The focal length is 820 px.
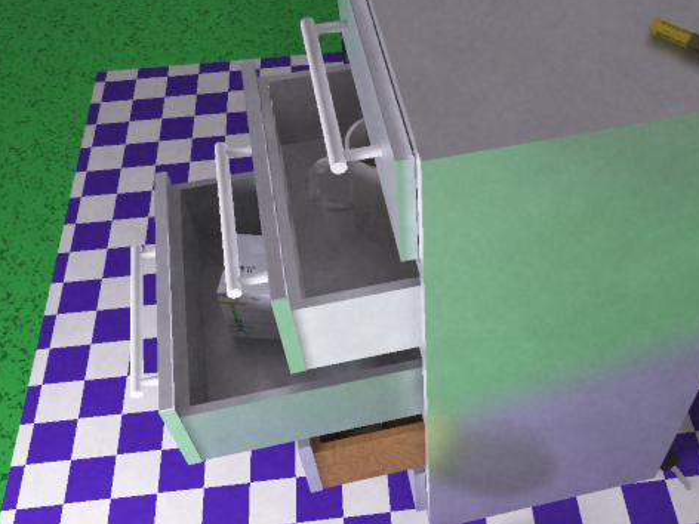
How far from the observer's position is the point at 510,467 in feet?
2.712

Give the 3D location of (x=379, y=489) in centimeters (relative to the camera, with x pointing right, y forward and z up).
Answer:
(3.6, 96.1, -26.0)

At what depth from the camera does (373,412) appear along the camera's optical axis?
2.380 ft

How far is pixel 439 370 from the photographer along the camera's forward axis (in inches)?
25.40

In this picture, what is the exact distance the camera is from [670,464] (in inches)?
37.01

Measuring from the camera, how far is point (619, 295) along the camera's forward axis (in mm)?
604

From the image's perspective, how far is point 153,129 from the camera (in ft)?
4.442

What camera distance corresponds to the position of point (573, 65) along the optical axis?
492mm

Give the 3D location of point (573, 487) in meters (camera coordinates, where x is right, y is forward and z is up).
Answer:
(0.249, 0.909, -0.250)

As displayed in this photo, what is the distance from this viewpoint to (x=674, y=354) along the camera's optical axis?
0.698 meters

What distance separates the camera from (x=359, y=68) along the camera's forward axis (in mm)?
602
